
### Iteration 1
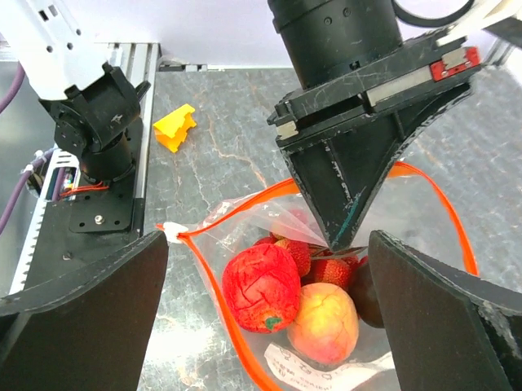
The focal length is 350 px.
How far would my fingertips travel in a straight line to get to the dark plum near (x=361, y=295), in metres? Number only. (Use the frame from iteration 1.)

0.188


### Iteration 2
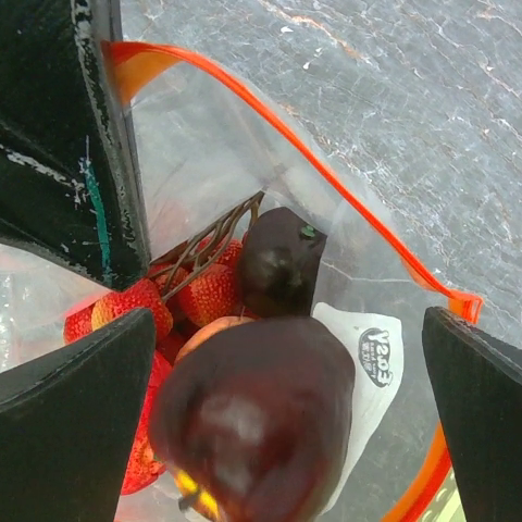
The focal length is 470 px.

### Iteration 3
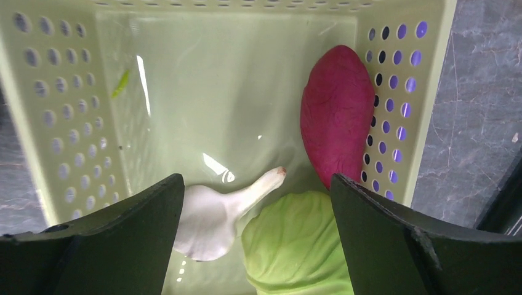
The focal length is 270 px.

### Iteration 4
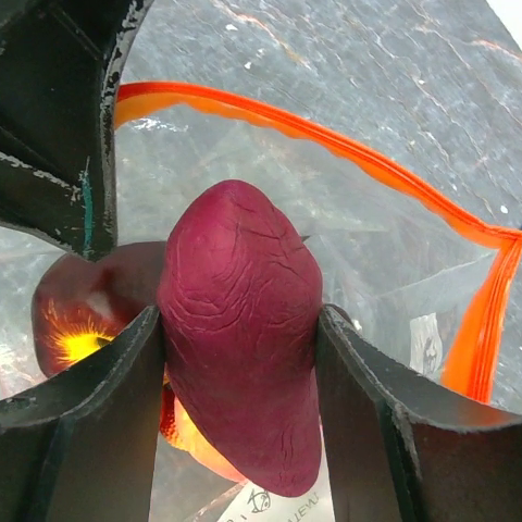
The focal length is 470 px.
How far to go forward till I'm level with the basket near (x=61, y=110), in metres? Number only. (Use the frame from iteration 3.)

0.026

